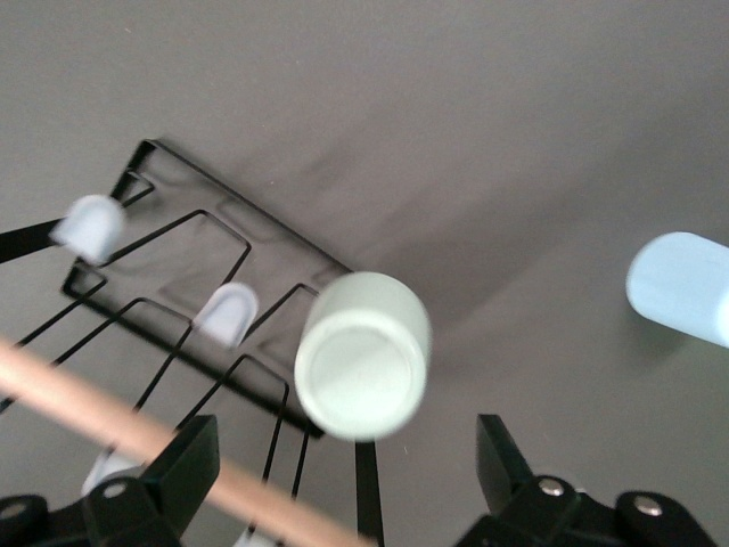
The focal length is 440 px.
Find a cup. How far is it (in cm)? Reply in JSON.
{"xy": [362, 358], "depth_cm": 18.1}
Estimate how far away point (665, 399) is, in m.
0.39
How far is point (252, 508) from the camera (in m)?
0.17
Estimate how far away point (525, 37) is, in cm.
30.3
